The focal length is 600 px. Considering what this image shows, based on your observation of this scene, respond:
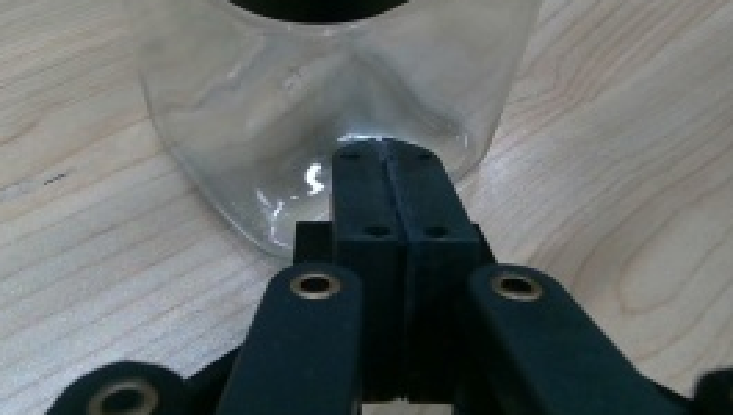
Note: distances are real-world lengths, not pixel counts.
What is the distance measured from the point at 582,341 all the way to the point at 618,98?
0.438ft

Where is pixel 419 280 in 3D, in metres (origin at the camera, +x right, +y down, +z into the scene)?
(0.007, 0.010, 0.081)

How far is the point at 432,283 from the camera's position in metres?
0.081

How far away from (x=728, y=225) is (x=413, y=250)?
11.2cm

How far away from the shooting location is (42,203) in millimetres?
137

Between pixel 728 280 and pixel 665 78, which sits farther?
pixel 665 78

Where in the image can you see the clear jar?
(330, 87)

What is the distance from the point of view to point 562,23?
0.199 meters

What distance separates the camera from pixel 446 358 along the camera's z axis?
0.084m

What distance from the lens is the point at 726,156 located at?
0.169m

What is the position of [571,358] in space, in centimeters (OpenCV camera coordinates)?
(2.0, 1.5, 6.2)

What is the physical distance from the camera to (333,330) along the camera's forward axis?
6.5 centimetres

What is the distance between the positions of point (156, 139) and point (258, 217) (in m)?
0.041

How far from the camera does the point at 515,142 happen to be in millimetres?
164

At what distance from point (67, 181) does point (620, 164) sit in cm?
14.3

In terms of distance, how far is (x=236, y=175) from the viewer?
145mm

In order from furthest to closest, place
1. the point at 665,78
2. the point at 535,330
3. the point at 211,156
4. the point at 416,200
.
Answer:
1. the point at 665,78
2. the point at 211,156
3. the point at 416,200
4. the point at 535,330

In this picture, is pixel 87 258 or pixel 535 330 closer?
pixel 535 330
